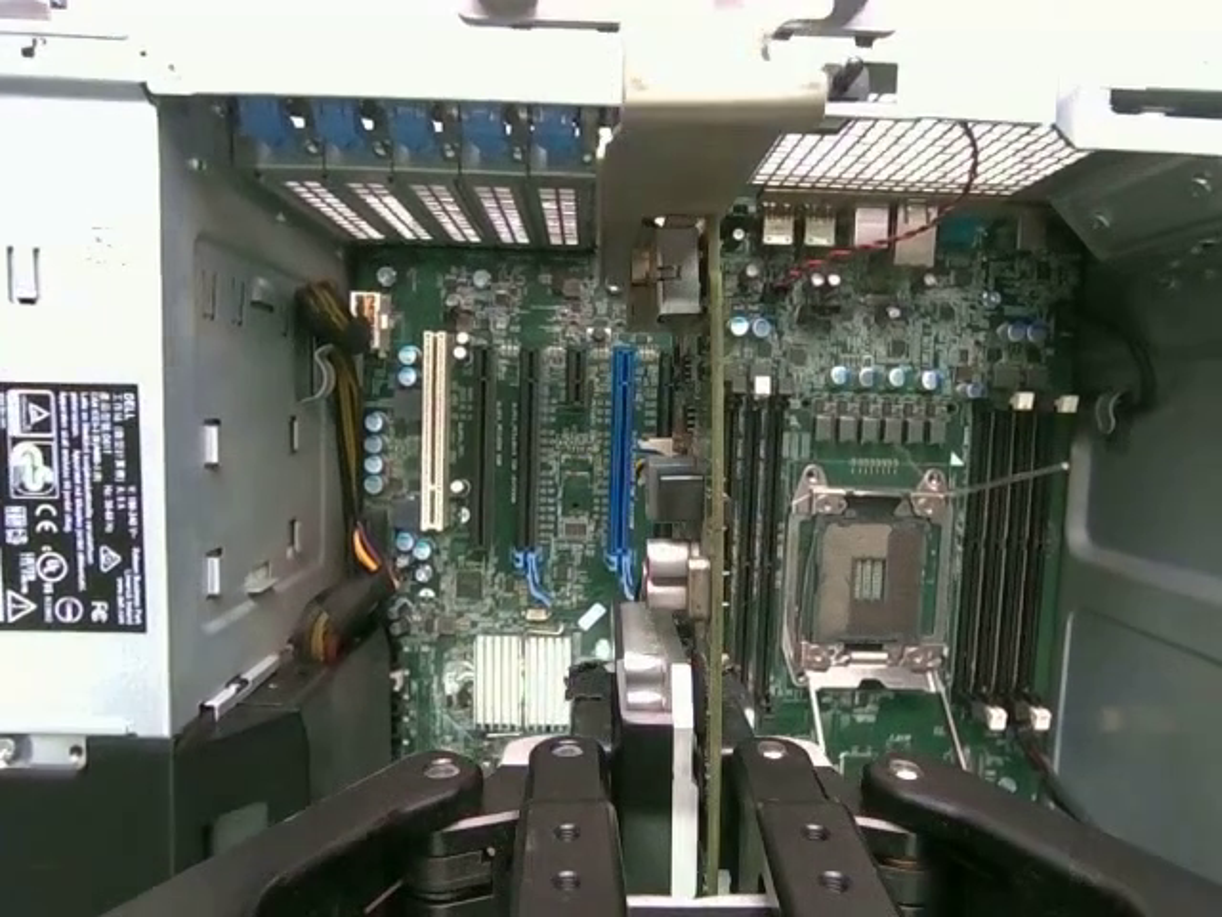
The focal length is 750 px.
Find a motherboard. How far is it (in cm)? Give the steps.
Position in the image: (898, 381)
Edge pixels: (366, 479), (1062, 506)
Apparent size = sqrt((1062 - 366)^2 + (506 - 479)^2) = 697 px
Actual size ≈ 31.6 cm
Distance = focal length * actual size / apparent size = 750 * 31.6 / 697 = 34.0 cm
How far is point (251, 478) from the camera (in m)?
0.243
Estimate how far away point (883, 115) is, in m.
0.185
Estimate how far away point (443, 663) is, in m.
0.342
